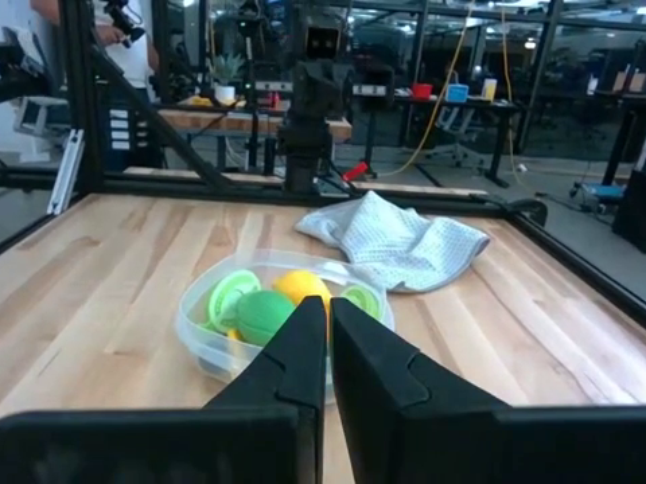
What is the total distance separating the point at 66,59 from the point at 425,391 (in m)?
0.77

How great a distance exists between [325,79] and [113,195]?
427 mm

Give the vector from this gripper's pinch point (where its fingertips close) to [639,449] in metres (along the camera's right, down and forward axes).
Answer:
(0.023, 0.000, -0.071)

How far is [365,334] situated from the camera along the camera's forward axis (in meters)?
0.08

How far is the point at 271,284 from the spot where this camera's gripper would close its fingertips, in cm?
34.1

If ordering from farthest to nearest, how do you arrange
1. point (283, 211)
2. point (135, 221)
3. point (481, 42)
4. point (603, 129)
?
point (603, 129) > point (481, 42) > point (283, 211) > point (135, 221)

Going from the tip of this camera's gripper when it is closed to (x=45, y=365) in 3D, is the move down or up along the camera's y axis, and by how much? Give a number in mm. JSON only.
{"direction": "down", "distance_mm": 81}

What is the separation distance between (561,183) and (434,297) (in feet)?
16.53

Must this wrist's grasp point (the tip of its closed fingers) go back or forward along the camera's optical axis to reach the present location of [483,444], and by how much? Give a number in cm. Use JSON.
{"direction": "back", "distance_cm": 6.8}

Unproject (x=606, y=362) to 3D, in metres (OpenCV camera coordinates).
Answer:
(0.266, 0.113, 0.429)

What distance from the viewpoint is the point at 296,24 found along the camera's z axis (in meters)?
0.56

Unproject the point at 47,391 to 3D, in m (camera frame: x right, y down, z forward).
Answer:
(-0.206, 0.113, 0.316)

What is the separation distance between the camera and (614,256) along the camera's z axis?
10.243 ft

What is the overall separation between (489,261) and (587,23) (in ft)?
16.38

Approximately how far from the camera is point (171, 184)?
759 millimetres

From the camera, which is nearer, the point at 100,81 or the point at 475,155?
the point at 100,81

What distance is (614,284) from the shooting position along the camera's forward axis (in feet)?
1.80

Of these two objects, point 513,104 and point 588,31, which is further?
point 588,31

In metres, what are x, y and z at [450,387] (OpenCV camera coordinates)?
(0.018, 0.021, 0.065)

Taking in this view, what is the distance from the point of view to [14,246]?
0.52 meters

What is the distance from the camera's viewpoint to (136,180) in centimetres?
77.9

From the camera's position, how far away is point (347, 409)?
88 mm

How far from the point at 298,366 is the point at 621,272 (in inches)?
134.01

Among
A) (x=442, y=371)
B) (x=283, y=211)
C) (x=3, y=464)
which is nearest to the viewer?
(x=3, y=464)

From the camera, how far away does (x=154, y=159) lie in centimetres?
184.6

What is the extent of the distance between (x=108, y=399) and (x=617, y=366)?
44.5 centimetres

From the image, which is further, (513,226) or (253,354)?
(513,226)
